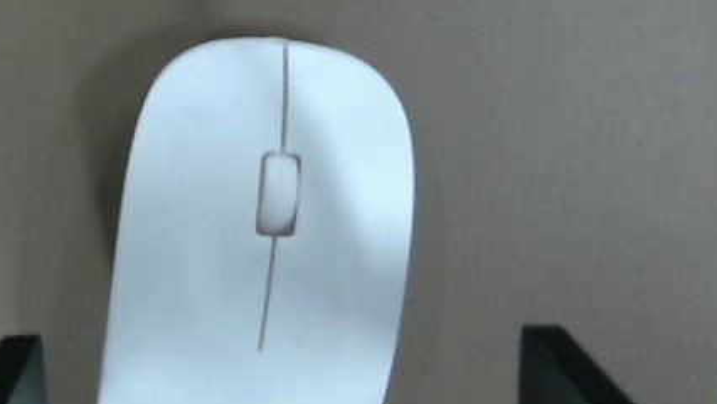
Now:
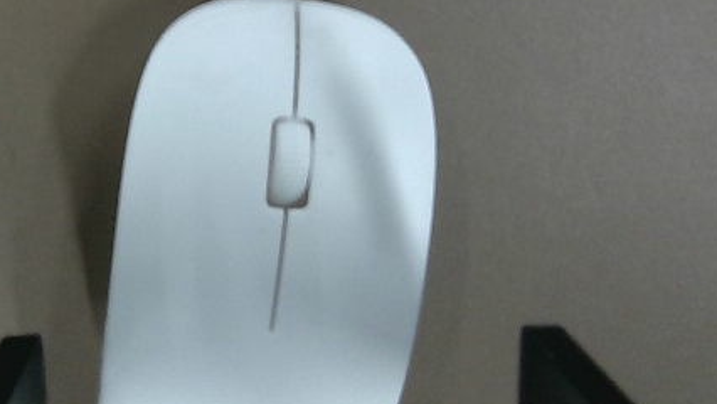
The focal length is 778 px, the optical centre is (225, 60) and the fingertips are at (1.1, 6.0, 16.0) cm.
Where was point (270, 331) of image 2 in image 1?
[259, 351]
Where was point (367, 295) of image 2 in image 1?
[350, 317]
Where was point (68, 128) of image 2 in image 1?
[70, 157]
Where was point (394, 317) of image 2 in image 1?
[375, 335]
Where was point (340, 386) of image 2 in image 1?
[325, 400]
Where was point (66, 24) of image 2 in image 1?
[69, 61]
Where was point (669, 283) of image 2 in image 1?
[635, 302]
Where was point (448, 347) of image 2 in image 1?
[427, 364]
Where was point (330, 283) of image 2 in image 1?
[316, 305]
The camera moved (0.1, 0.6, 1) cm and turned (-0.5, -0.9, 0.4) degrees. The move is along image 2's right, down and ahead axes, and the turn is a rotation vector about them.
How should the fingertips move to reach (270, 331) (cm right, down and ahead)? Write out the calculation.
Same point in image 1: (259, 351)
Lens distortion: small, but the parallax is too slight for a reliable depth
Depth by eye: about 14.0 cm
Right of the camera = (x - centre x) * depth / focal length = (270 - 225) * 14.0 / 778 = 0.8 cm
Down from the camera = (y - centre y) * depth / focal length = (331 - 60) * 14.0 / 778 = 4.9 cm
Offset = (right, down, depth) - fingertips = (0.8, 4.9, 14.0) - (1.1, 6.0, 16.0) = (-0.3, -1.1, -2.0) cm
Would closing now pinch that exact spot? maybe
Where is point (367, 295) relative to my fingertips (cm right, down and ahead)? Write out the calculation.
Same point in image 1: (350, 317)
Lens distortion: small, but the parallax is too slight for a reliable depth
Depth by eye: about 14.1 cm
Right of the camera = (x - centre x) * depth / focal length = (367 - 225) * 14.1 / 778 = 2.6 cm
Down from the camera = (y - centre y) * depth / focal length = (295 - 60) * 14.1 / 778 = 4.3 cm
Offset = (right, down, depth) - fingertips = (2.6, 4.3, 14.1) - (1.1, 6.0, 16.0) = (1.5, -1.7, -1.9) cm
Would closing now pinch that exact spot? no
